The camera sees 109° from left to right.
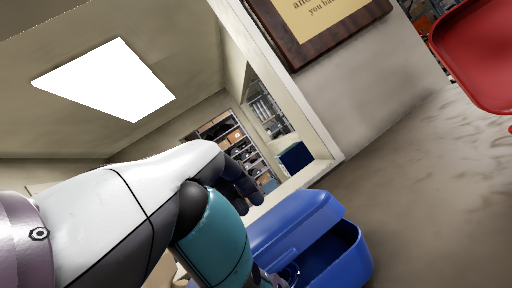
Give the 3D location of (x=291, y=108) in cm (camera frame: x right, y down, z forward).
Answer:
(10.5, -10.5, 54.2)

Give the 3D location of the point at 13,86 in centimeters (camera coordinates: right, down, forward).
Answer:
(-148.1, -35.1, 111.8)

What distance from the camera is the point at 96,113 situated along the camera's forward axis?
1799 millimetres

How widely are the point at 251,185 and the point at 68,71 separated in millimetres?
1663

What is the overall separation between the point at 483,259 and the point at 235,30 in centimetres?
64.8

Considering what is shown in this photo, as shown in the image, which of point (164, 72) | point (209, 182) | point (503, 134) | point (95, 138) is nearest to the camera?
point (209, 182)

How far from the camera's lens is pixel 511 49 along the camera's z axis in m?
0.21

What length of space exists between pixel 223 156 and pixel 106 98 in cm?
203.1

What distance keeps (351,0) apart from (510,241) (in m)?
0.63

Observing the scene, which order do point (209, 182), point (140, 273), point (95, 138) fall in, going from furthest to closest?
point (95, 138) > point (209, 182) > point (140, 273)

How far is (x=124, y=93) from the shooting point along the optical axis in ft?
5.68

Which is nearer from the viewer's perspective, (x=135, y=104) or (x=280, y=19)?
(x=280, y=19)

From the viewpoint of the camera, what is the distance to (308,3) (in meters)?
0.51

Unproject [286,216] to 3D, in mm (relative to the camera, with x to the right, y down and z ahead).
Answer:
(33, 78, 197)

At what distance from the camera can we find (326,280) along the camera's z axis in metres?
0.17

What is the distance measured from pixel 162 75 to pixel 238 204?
6.798ft

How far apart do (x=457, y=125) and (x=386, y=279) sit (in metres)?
0.33

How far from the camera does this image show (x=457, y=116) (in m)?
0.36

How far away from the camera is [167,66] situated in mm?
1819

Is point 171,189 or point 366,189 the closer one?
point 171,189

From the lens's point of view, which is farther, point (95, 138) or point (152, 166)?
point (95, 138)

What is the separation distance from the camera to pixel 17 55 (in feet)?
3.25

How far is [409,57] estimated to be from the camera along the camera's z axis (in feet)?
1.87
